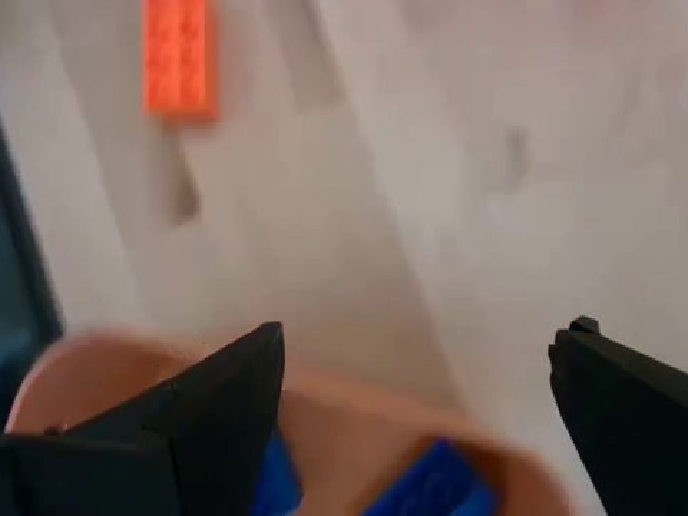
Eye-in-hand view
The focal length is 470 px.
Question: Tell me how far into the scene pixel (240, 62) sits, measured from the camera. Use a full sentence.
Answer: From where the picture was taken, pixel (240, 62) is about 0.257m away.

Question: Give me the direct distance from pixel (189, 333) to pixel (290, 40). Use a full sentence.
Answer: In the real scene, pixel (189, 333) and pixel (290, 40) are separated by 0.168m, point to point.

Question: distance camera pixel (189, 333)
Use a full sentence.
Answer: In this image, the depth of pixel (189, 333) is roughly 0.253m.

Question: Tell me how far into the scene pixel (92, 101) sits, measured from the camera. Use a full sentence.
Answer: Seen from the camera, pixel (92, 101) lies at a depth of 0.265m.

Question: How long would a straight line from pixel (78, 201) to pixel (367, 479) be? Use a full sentence.
Answer: Measured point to point, pixel (78, 201) and pixel (367, 479) are 0.218m apart.

Question: Camera-to-pixel (367, 479) range? Use a full sentence.
Answer: Pixel (367, 479) lies at roughly 0.236m from the camera.

Question: Is pixel (78, 201) at less than 0.12m from the camera? Yes or no?
Answer: No

